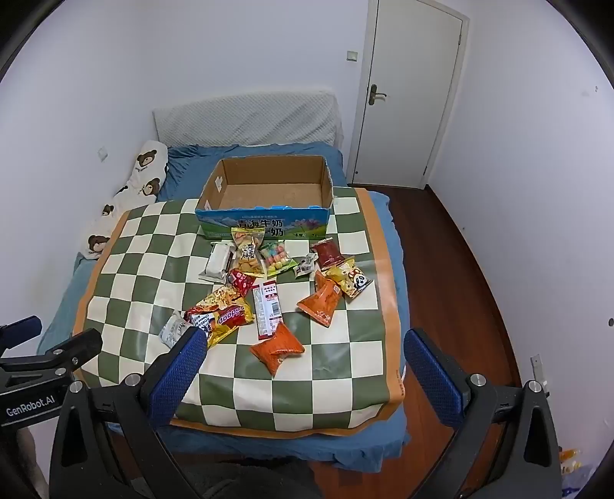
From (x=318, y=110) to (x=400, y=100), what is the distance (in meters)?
0.708

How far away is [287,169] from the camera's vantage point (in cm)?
69.9

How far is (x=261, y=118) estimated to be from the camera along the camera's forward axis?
157.9 centimetres

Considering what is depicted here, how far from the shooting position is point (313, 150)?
164.4 centimetres

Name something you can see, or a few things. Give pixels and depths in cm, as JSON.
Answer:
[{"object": "orange snack packet", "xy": [277, 347], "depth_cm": 41.8}]

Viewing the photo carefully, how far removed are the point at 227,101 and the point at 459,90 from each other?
6.405 ft

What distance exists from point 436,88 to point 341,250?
6.374 feet

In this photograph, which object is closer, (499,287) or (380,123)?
(499,287)

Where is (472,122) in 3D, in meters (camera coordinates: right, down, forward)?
(1.356, -1.118, 1.327)

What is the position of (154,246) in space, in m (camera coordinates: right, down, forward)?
(-0.419, -0.038, 0.562)

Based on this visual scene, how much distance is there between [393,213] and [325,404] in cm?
184.2

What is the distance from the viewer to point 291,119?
1.610 metres

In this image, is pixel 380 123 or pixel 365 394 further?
pixel 380 123

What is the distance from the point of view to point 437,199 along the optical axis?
205.8 cm

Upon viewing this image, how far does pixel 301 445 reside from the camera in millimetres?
478

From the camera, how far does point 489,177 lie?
4.276 feet

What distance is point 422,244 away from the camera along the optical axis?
171.3 cm

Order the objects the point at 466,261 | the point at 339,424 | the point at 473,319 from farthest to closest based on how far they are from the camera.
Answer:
the point at 466,261, the point at 473,319, the point at 339,424
